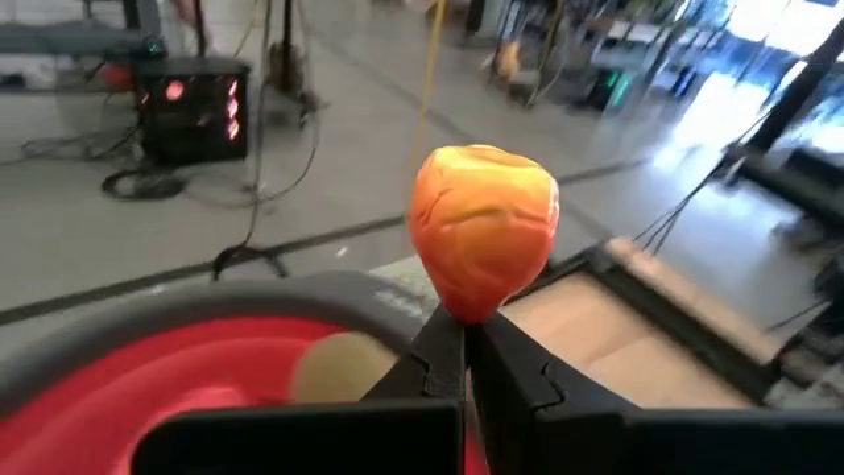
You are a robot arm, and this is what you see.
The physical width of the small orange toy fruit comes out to 2.9 cm.
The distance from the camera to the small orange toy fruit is 8.2 cm.
